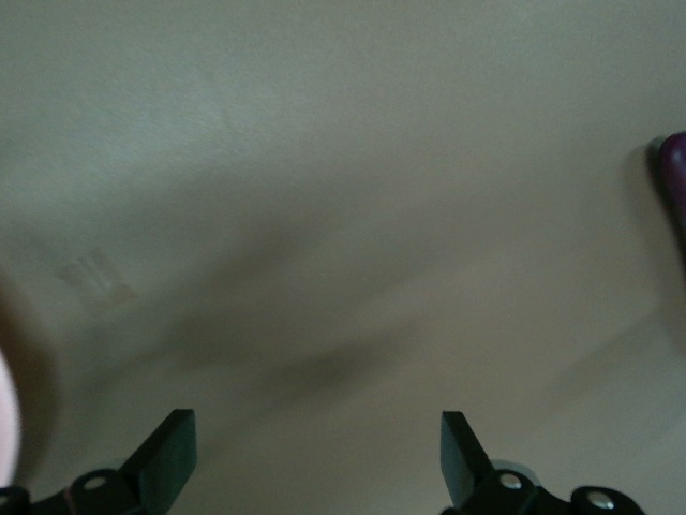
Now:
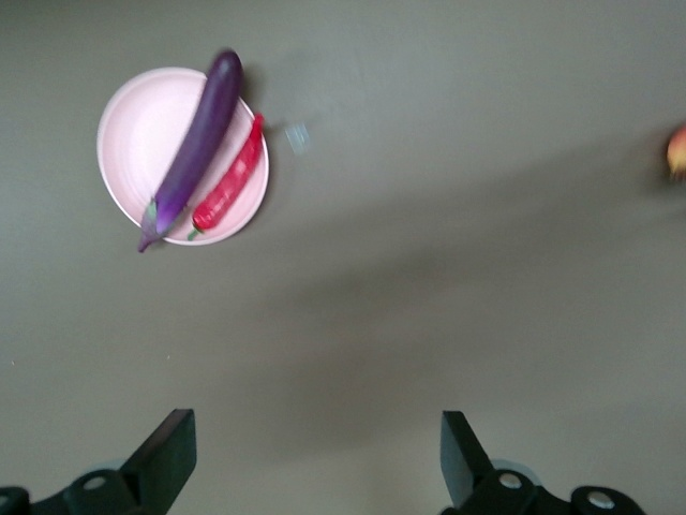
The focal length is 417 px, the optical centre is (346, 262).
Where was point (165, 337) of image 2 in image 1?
out of view
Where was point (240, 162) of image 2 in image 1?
out of view
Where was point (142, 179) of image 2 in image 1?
out of view
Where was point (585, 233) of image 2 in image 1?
[634, 338]
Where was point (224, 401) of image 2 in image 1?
out of view
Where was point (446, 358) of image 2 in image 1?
out of view
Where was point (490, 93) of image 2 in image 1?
[484, 139]
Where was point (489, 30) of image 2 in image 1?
[470, 20]
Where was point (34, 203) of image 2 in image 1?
out of view
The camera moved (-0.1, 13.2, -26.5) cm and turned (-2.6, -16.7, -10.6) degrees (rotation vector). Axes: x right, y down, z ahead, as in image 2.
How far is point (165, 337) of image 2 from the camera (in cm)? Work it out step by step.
Same point in image 1: out of view, so can't triangulate
Depth by eye ≈ 56.5 cm
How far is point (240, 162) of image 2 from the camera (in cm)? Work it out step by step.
Same point in image 1: out of view, so can't triangulate
Depth by eye ≈ 47.1 cm
